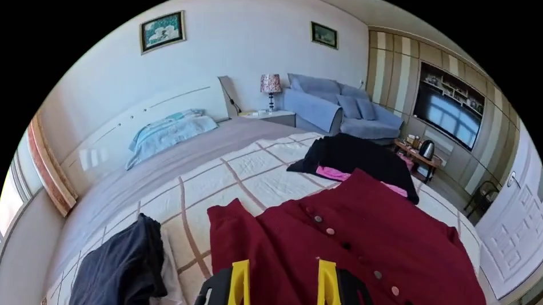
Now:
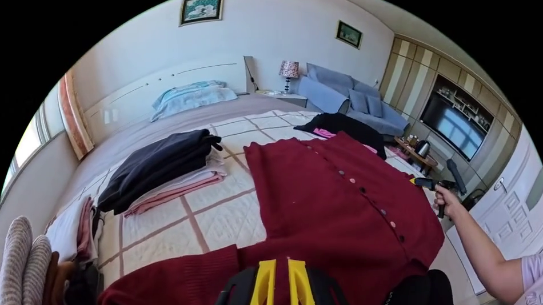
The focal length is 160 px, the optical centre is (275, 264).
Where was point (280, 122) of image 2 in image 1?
[268, 160]
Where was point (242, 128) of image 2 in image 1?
[217, 183]
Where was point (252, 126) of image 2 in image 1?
[230, 176]
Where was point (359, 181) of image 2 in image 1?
[401, 285]
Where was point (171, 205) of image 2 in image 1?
out of view
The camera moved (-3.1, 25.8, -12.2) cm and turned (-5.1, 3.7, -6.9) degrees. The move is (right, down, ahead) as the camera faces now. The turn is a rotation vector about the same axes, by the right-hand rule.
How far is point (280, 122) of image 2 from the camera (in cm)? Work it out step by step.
In image 1: (268, 160)
Lens distortion: too large to triangulate
Depth by eye ≈ 56.7 cm
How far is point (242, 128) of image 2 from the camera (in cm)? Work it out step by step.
In image 1: (217, 183)
Lens distortion: too large to triangulate
Depth by eye ≈ 50.6 cm
